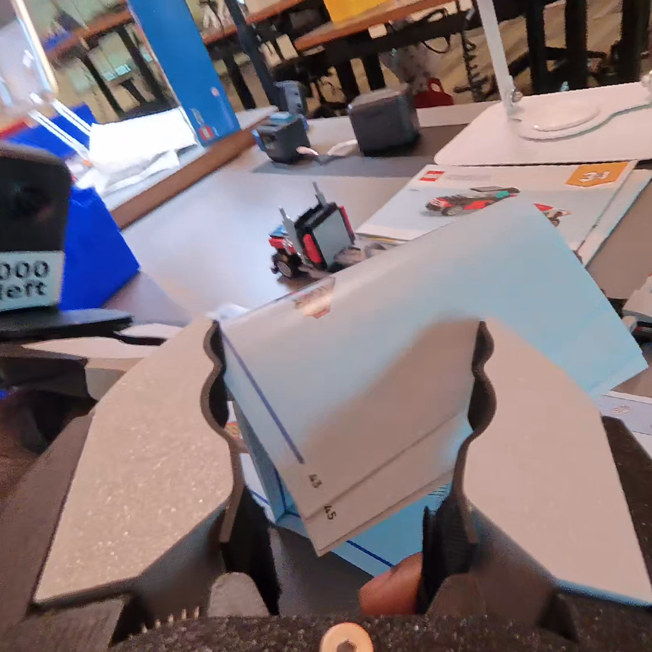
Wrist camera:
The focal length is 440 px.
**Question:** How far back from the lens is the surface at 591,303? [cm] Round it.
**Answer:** ~13 cm

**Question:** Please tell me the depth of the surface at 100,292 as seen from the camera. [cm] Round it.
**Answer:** ~51 cm

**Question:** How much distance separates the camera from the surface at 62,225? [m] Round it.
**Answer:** ~0.24 m

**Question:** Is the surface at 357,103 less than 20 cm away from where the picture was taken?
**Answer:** no

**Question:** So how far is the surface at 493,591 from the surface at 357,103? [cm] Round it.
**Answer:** ~57 cm

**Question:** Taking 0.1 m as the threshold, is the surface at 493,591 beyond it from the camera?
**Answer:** no

